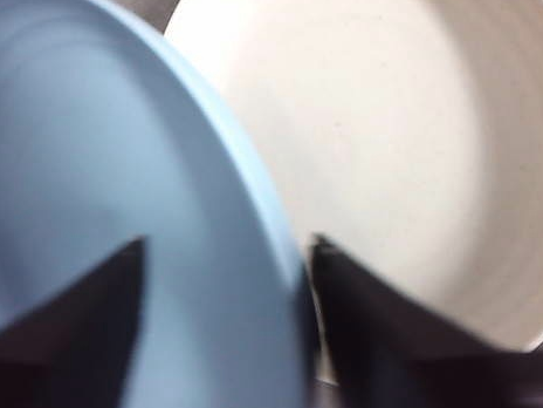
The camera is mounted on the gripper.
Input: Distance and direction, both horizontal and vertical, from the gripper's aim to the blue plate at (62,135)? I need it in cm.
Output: left by 5.6 cm and up by 1.2 cm
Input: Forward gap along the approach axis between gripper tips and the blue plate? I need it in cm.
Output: 5.4 cm
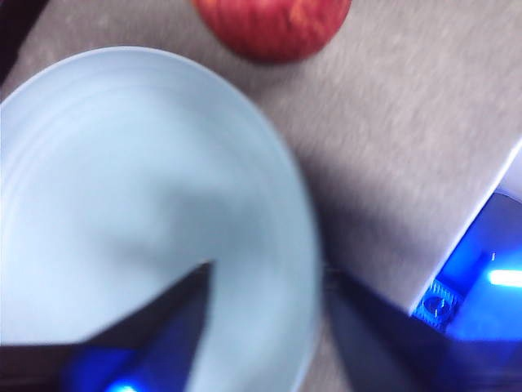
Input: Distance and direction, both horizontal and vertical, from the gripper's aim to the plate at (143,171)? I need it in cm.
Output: left by 6.5 cm and up by 1.5 cm
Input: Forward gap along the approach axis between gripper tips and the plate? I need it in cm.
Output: 7.4 cm
